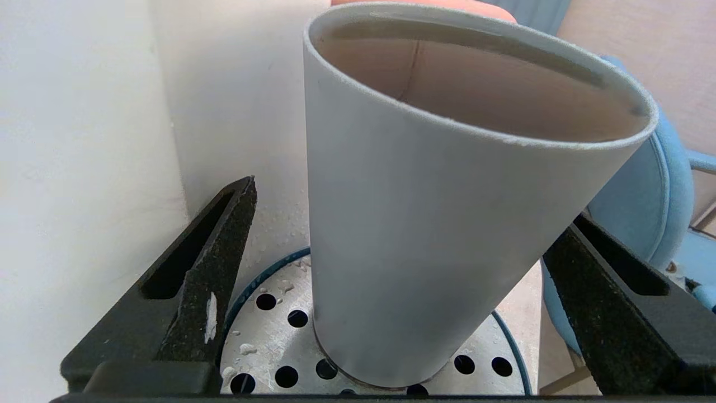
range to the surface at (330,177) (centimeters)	7.5
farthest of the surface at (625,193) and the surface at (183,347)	surface at (625,193)
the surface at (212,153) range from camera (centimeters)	10.0
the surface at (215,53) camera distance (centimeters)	8.8
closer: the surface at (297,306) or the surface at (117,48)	surface at (117,48)
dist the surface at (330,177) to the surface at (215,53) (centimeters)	4.5
